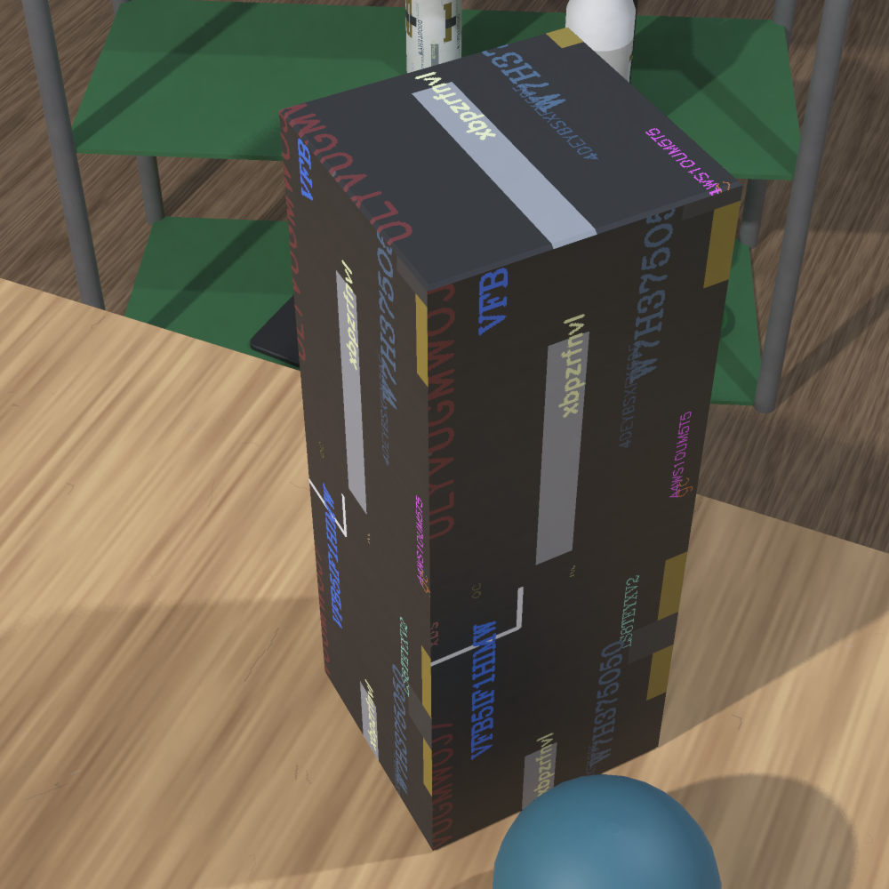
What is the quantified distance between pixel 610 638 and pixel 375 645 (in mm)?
61

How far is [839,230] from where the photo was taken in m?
1.93

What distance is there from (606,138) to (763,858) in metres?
0.21

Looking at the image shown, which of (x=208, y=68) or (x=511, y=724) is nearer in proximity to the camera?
(x=511, y=724)

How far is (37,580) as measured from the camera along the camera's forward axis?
1.730ft

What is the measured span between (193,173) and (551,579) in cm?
167.6

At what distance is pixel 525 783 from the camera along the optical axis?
1.503 feet

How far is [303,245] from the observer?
37.9 centimetres

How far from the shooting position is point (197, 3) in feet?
5.69

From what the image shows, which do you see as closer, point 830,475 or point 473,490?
point 473,490

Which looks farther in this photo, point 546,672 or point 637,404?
point 546,672

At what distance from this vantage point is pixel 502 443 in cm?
35.9

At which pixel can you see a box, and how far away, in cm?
(502, 412), 35.3 cm

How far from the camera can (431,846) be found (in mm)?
457

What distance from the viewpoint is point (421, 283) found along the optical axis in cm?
32.1

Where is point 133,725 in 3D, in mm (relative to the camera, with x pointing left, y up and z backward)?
(90, -82, -488)

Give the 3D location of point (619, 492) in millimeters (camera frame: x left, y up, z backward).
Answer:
(-41, -11, -392)

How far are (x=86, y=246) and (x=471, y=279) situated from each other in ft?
4.43
